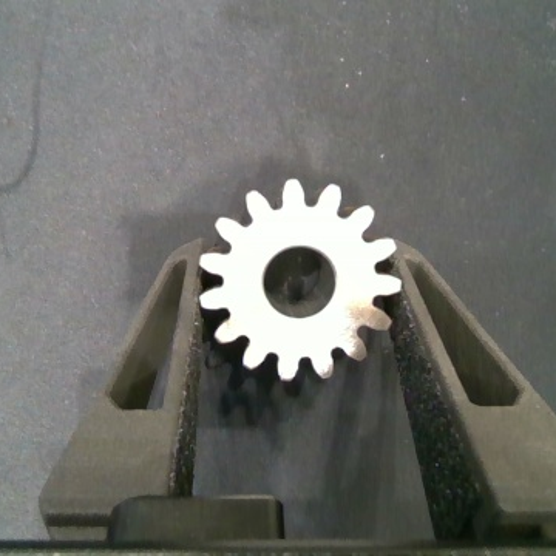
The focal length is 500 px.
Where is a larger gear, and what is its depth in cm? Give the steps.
Pixel: (297, 240)
Edges: (300, 184), (300, 360)
Size in the image = 360 - 184 = 176 px
True size ≈ 3.6 cm
Distance from the camera = focal length × true size / size in the image = 500 × 3.6 / 176 = 10.2 cm
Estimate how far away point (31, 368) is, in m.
0.131
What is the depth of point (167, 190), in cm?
12.6
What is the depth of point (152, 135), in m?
0.124
